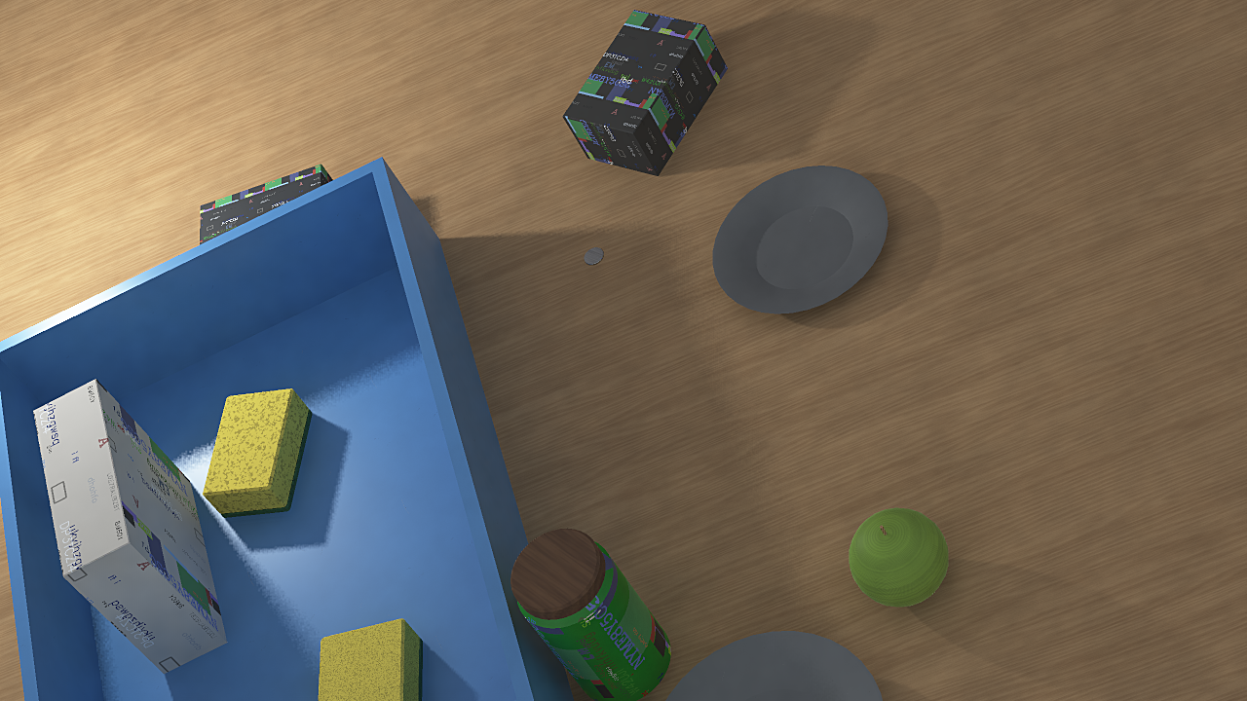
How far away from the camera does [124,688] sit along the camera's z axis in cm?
223.4

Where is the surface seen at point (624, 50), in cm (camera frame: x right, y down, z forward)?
(0.1, -26.7, 236.9)

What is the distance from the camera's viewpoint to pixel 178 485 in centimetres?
230.4

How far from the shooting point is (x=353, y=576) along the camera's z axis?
7.255 feet

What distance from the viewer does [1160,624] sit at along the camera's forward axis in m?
1.909

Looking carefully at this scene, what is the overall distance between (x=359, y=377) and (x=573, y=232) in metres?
0.227

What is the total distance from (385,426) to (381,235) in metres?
0.185

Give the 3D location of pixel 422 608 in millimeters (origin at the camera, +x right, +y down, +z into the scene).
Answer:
(-163, 210, 2164)

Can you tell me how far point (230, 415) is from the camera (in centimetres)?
231.7

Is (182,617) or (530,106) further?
(530,106)

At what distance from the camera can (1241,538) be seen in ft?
6.315

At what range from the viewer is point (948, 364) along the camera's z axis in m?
2.113

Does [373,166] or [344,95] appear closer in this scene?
[373,166]

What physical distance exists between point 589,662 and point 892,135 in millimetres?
569

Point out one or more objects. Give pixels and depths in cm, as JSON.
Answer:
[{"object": "jar", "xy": [590, 616], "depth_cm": 194.3}, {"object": "sponge", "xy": [257, 454], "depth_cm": 227.8}]

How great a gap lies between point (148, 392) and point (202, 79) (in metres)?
0.389

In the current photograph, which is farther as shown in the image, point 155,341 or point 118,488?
point 155,341

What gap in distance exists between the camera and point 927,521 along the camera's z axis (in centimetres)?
197.1
